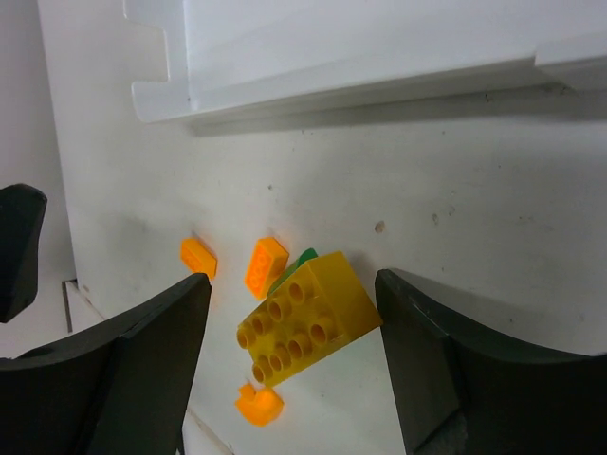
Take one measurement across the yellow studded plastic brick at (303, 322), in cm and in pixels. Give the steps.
Real span ≈ 3.0 cm
Endpoints: (281, 284), (323, 356)
Apparent span = √((323 − 281)² + (356 − 284)²) = 83 px
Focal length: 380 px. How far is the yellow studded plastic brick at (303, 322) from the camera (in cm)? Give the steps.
Depth = focal length × real span ÷ apparent span = 380 × 3.0 ÷ 83 = 13.7 cm
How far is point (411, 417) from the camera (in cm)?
10.1
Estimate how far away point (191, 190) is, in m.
0.261
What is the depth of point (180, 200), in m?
0.276
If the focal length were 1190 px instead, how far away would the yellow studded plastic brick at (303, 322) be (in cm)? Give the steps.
Depth = focal length × real span ÷ apparent span = 1190 × 3.0 ÷ 83 = 43.0 cm
